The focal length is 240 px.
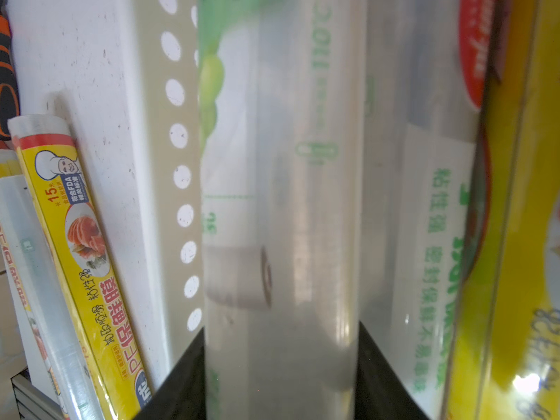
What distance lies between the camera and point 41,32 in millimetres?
206

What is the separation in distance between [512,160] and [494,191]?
0.042ft

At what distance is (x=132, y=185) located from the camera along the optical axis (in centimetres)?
19.5

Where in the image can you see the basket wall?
(160, 145)

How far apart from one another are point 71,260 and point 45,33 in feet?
0.63

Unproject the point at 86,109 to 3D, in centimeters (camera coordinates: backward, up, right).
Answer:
(-20.0, 8.3, -17.0)

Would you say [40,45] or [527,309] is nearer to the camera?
[527,309]

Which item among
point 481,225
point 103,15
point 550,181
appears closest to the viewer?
point 550,181

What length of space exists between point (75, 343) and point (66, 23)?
0.868ft

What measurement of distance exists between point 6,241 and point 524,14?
1.243ft

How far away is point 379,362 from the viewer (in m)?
0.07

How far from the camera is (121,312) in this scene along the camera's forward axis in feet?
0.70

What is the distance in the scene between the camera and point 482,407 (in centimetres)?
10.0

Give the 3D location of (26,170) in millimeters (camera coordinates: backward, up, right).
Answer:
(-175, 28, -196)

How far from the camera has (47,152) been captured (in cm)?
17.8

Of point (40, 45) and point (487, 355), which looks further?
point (40, 45)

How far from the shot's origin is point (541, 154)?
0.08 metres

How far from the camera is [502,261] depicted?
97 millimetres
